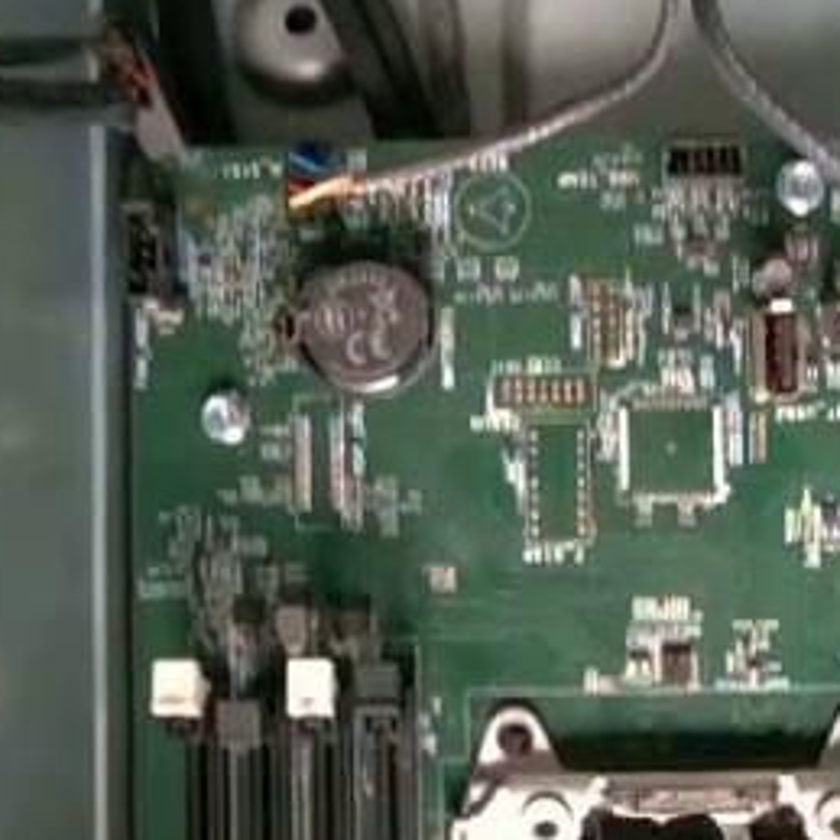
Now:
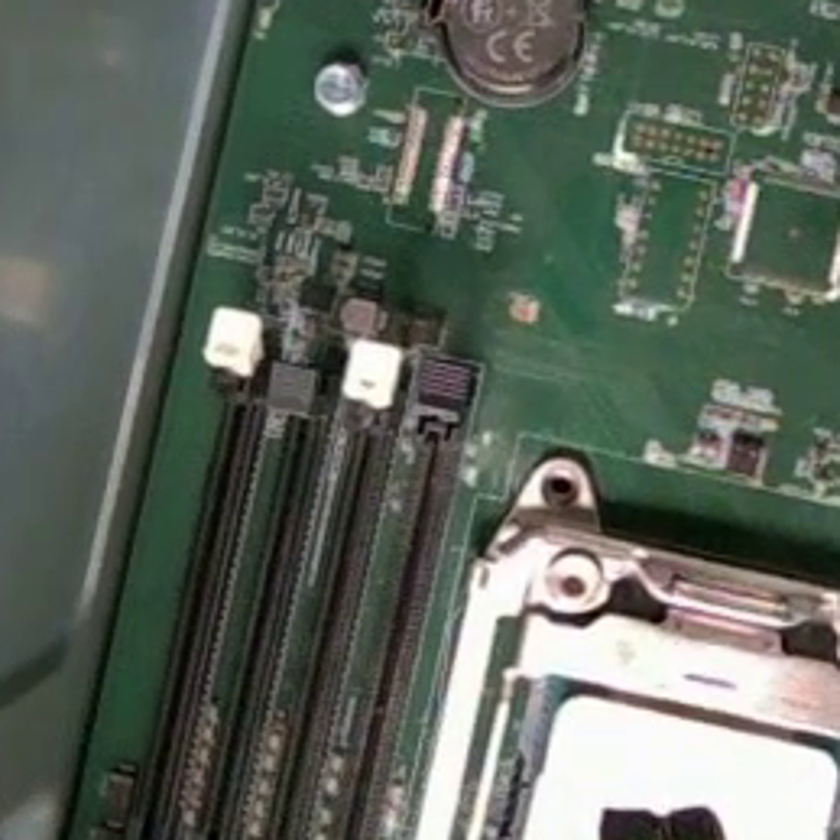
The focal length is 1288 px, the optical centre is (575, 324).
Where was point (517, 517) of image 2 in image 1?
[481, 773]
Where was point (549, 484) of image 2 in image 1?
[505, 734]
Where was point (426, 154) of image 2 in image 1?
[317, 457]
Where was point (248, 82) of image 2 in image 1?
[140, 430]
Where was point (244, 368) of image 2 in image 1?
[193, 710]
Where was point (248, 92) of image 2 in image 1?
[142, 439]
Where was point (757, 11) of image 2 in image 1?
[587, 252]
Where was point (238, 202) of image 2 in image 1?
[157, 542]
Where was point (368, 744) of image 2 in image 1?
out of view
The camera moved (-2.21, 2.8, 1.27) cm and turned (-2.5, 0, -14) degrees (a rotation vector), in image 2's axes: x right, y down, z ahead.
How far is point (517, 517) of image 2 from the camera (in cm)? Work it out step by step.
Same point in image 1: (481, 773)
Lens distortion: small
Corrected for the turn = (481, 773) rotated by (2.5, 0, 14) degrees = (385, 676)
Shift in y = 676 − 517 = 159 px
Pixels from centre = 676 − 324 = 352 px
Depth = (focal length × move down − pixels from centre × move ahead) / shift = (1288 × 2.8 − 352 × 1.27) / 159 = (3606.4 − 447.04) / 159 = 3159.36 / 159 = 19.9 cm
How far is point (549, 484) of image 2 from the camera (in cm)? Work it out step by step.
Same point in image 1: (505, 734)
Lens distortion: small
Corrected for the turn = (505, 734) rotated by (2.5, 0, 14) degrees = (417, 645)
Shift in y = 645 − 484 = 161 px
Pixels from centre = 645 − 324 = 321 px
Depth = (focal length × move down − pixels from centre × move ahead) / shift = (1288 × 2.8 − 321 × 1.27) / 161 = (3606.4 − 407.67) / 161 = 3198.73 / 161 = 19.9 cm
